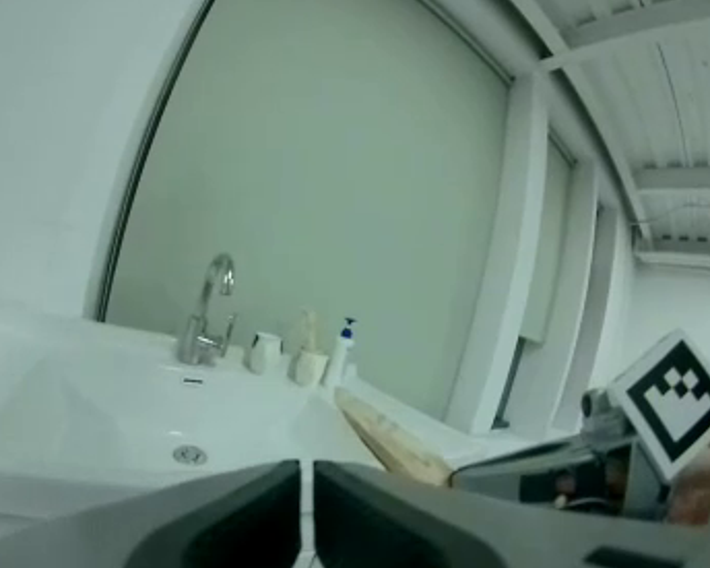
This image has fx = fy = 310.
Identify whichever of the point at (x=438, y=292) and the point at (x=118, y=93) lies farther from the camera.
The point at (x=438, y=292)
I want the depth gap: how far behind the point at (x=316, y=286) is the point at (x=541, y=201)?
63.6 centimeters
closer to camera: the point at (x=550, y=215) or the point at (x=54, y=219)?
The point at (x=54, y=219)
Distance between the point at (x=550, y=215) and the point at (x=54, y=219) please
268.5 centimeters
